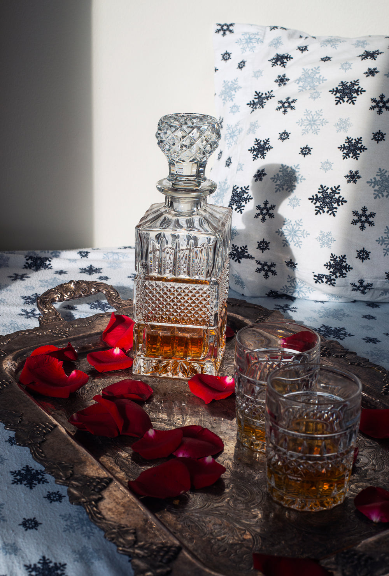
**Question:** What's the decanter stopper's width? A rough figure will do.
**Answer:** About 6 cm.

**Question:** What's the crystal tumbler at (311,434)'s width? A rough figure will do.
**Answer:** About 6 cm.

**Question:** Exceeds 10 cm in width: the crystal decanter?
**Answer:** No.

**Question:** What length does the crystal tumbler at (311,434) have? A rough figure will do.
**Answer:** About 10 cm.

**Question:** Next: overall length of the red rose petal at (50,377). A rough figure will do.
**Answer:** About 6 cm.

